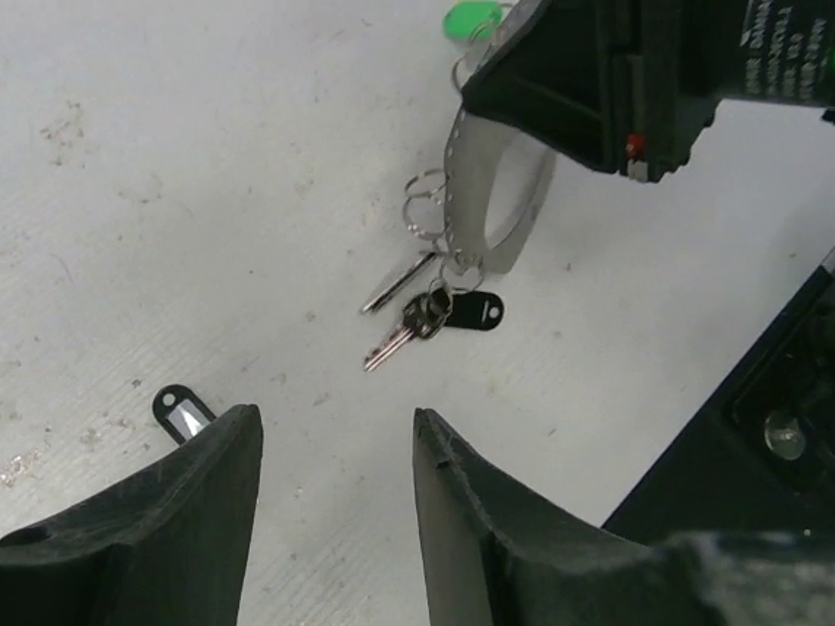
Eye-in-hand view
distance from camera to the green tag at pixel (x=475, y=21)	398 mm
required lateral move for the silver key at pixel (x=389, y=291)	right
left or right from the jaws to the green tag at pixel (x=475, y=21)	right
fingers to the silver key at pixel (x=389, y=291) forward along the approach axis	165 mm
